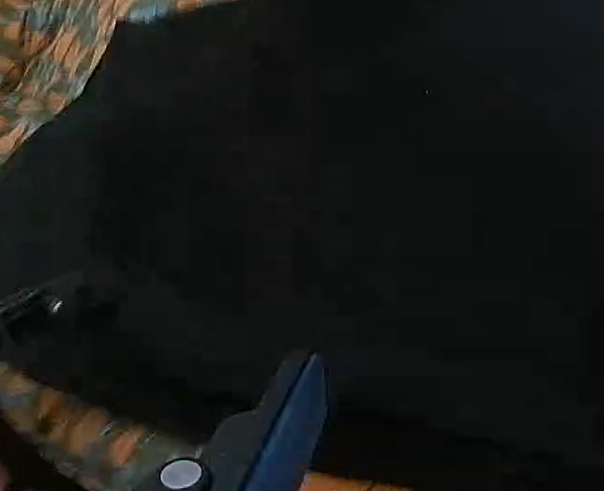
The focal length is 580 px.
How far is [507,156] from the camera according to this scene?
0.436 feet

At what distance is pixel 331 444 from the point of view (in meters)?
0.164

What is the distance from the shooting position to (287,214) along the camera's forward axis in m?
0.192

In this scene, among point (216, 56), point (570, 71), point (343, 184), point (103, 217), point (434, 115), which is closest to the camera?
point (570, 71)

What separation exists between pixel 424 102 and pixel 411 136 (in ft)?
0.034

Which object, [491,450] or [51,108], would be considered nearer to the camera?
[491,450]

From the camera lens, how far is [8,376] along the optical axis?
0.438m

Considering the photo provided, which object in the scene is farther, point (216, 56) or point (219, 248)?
point (216, 56)

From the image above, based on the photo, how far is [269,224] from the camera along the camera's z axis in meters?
0.198

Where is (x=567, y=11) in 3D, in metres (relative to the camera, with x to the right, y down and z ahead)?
(0.064, -0.059, 0.125)

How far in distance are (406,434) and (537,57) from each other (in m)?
0.104

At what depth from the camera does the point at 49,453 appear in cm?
39.4

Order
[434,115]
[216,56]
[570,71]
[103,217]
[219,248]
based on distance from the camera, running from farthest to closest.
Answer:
[103,217], [216,56], [219,248], [434,115], [570,71]

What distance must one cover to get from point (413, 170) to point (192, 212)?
11.4 cm

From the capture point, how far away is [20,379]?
1.381 feet

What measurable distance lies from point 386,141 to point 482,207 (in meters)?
0.040

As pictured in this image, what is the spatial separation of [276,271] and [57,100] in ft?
1.767

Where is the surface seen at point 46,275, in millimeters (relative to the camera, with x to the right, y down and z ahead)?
(-180, 22, 372)

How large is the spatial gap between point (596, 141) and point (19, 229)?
444 mm

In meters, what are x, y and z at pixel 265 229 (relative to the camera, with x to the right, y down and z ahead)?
(-0.013, -0.005, 0.199)

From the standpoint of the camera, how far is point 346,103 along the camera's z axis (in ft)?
0.596

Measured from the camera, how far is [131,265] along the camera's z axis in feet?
0.899
